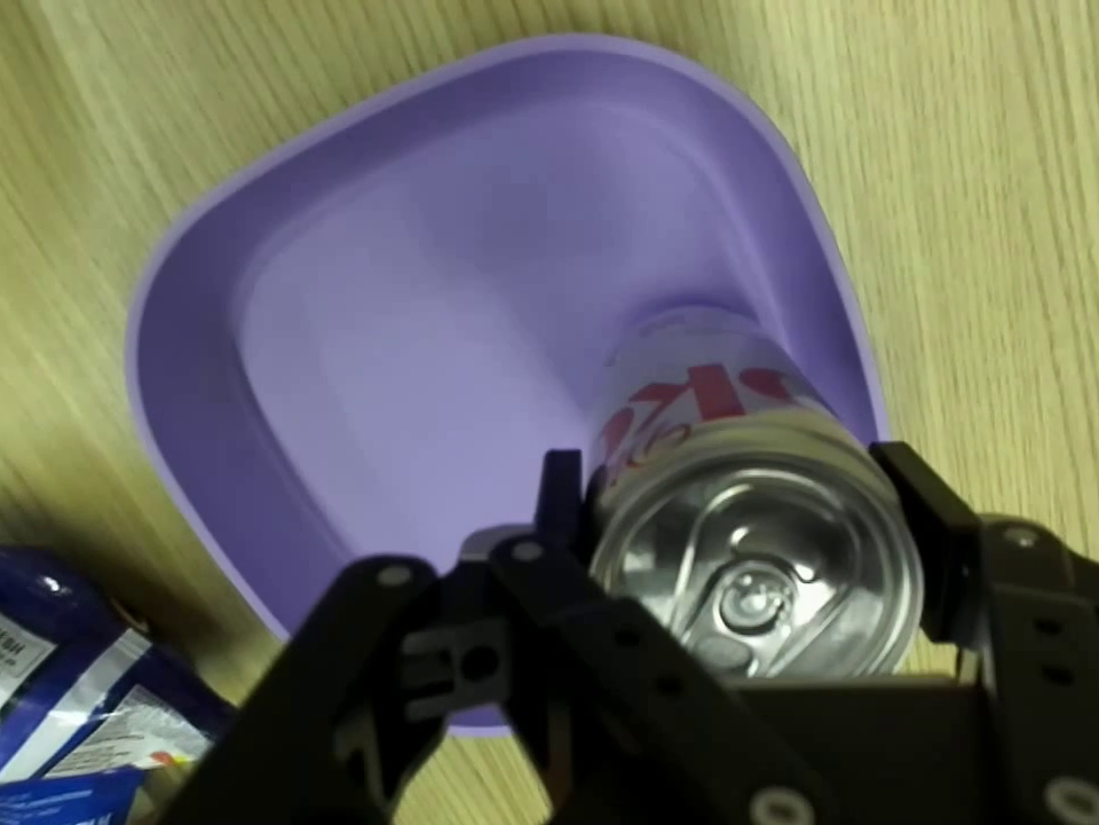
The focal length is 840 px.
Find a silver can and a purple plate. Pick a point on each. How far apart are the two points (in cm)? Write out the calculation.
Silver can: at (756, 545), depth ≈ 13.7 cm
Purple plate: at (395, 290), depth ≈ 23.4 cm
Difference across the image ≈ 9.7 cm
Depth difference = 23.4 − 13.7 = 9.7 cm
Straight-line distance = √(difference across the image² + depth difference²) = √(9.7² + 9.7²) = 13.7 cm
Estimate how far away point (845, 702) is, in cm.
9.1
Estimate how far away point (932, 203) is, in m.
0.229
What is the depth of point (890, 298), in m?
0.240
